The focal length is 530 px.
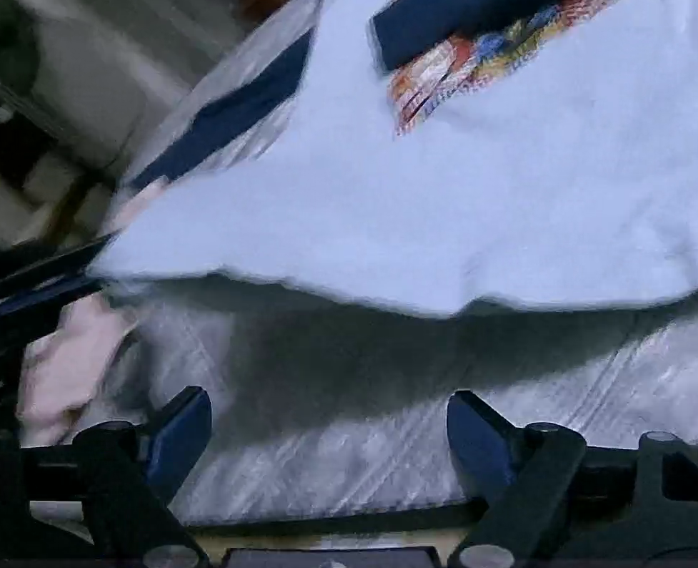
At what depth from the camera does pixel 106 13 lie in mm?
1152

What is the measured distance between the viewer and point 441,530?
0.16 meters

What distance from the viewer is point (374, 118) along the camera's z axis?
12.37 inches

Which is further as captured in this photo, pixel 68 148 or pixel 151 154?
pixel 68 148

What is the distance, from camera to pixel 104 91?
4.083 ft

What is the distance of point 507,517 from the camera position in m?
0.07

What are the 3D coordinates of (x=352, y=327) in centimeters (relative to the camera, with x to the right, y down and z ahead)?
(0.2, 2.0, 23.9)

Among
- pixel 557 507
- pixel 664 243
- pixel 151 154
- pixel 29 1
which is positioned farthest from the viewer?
pixel 29 1

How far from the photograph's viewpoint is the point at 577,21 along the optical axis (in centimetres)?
21.7

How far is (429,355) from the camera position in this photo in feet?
0.66

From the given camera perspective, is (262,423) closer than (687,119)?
No

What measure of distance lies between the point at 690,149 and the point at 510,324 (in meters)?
0.09

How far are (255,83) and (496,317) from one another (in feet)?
1.44

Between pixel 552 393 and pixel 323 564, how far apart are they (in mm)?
120

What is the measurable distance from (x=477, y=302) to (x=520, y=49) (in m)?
0.15

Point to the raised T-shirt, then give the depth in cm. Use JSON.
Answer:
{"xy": [549, 169], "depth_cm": 19.7}

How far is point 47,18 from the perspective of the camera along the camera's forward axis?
105.5cm

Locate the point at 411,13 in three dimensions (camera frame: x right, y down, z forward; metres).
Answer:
(0.039, -0.162, 0.294)
